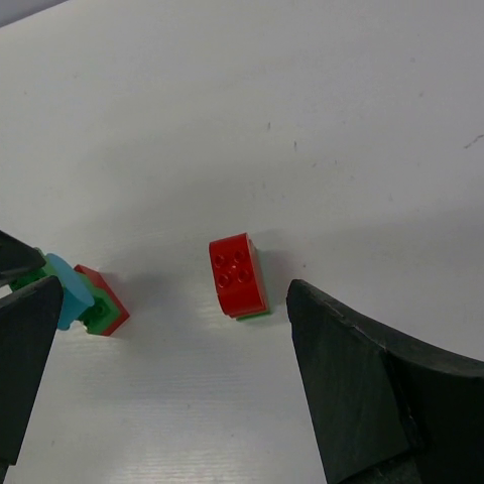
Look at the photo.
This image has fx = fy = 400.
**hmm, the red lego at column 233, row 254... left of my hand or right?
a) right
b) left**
a

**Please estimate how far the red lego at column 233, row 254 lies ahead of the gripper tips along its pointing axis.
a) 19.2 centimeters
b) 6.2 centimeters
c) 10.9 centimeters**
c

